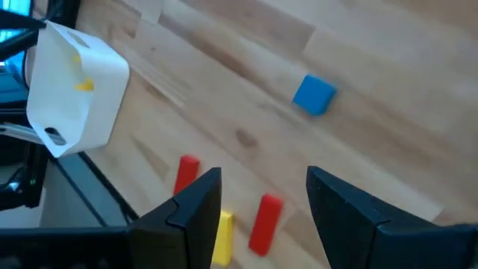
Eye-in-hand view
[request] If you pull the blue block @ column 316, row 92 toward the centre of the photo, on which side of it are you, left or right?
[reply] left
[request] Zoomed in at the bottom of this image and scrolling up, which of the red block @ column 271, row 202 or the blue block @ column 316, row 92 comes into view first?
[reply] the red block
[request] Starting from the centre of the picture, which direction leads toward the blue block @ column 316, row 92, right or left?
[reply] right
